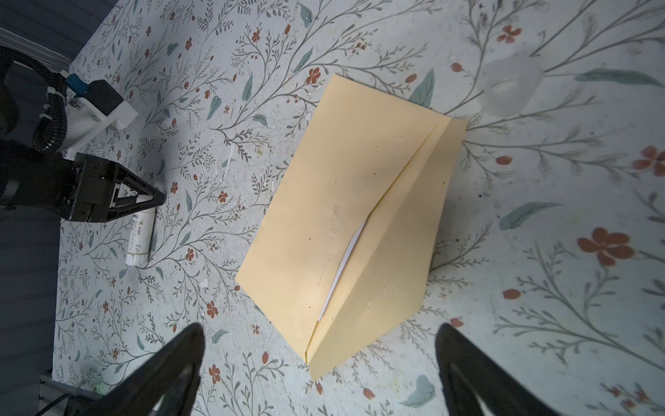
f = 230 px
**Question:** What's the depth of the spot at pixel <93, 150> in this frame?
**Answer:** ~48.9cm.

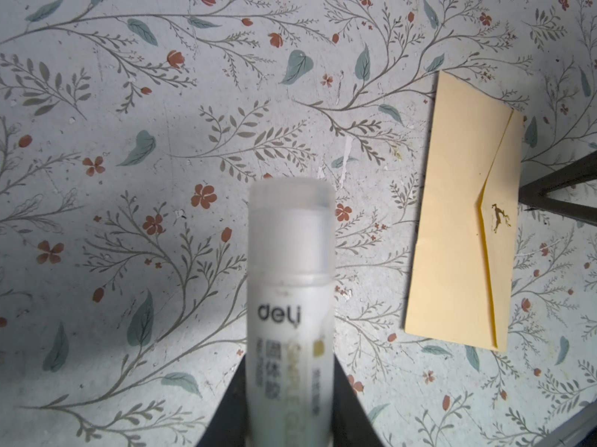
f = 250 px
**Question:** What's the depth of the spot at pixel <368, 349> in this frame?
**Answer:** ~19.6cm.

